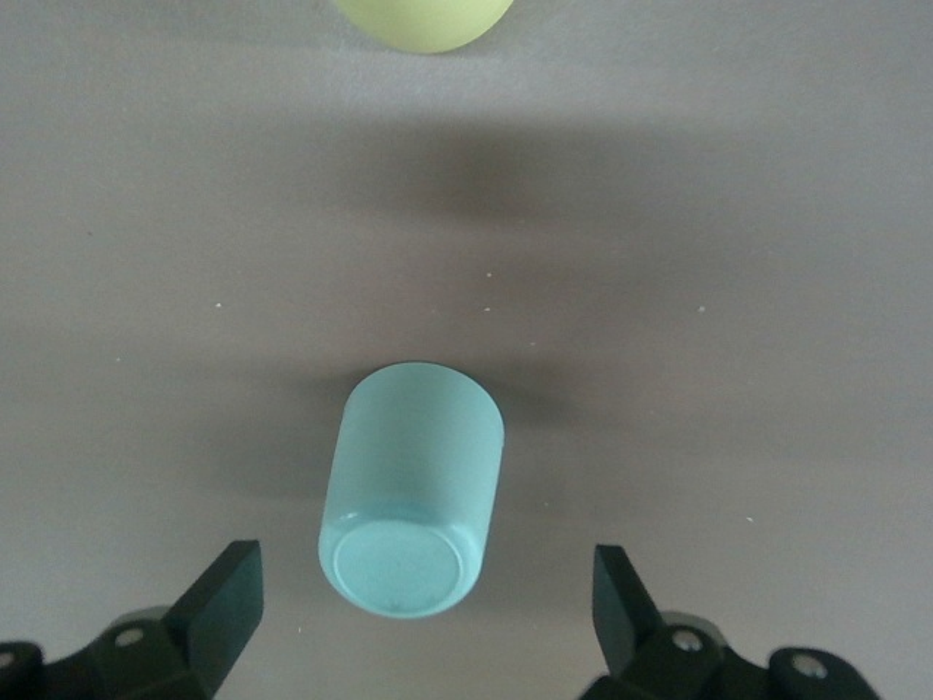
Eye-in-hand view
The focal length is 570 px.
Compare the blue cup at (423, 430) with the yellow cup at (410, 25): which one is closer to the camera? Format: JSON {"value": "yellow cup"}
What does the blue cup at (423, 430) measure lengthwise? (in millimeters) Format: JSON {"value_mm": 101}
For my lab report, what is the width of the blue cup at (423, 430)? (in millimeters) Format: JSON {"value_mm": 61}
